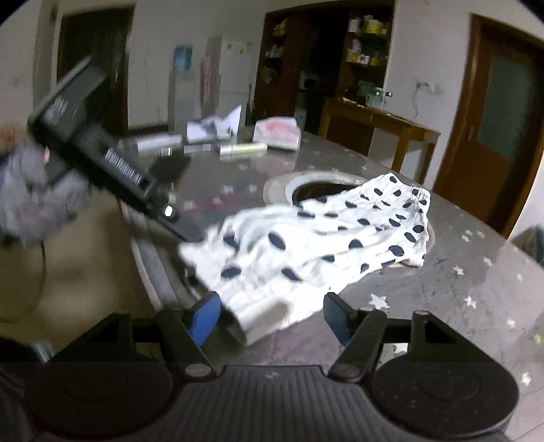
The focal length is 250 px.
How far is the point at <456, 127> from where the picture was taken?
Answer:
Depth: 158.3 cm.
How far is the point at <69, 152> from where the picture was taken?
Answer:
Depth: 13.8 cm.
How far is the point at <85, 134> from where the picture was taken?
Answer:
Depth: 13.2 cm.
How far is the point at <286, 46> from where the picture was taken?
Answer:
Depth: 285.0 cm.
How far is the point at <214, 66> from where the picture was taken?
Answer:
Depth: 276.9 cm.
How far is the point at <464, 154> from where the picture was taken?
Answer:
Depth: 171.7 cm.
